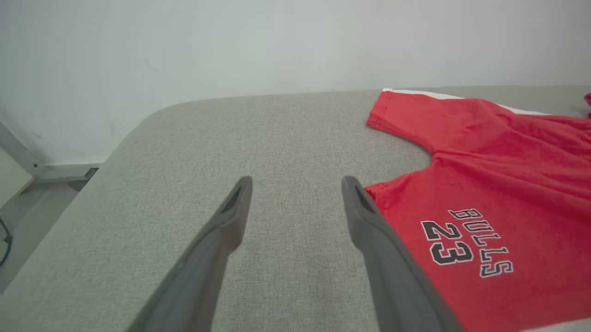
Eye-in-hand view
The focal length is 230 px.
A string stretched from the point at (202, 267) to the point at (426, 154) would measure 258 mm.
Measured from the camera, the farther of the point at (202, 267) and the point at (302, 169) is the point at (302, 169).
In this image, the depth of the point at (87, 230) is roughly 221 mm.
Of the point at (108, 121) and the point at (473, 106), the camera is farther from the point at (108, 121).
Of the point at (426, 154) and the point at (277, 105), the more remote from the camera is the point at (277, 105).
